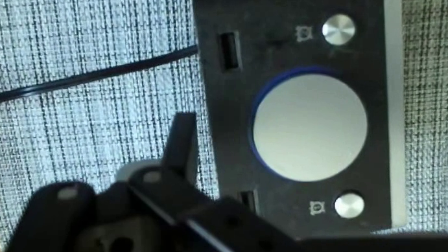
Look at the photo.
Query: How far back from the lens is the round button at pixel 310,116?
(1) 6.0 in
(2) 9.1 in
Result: (1)
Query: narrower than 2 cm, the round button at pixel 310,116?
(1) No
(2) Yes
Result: (1)
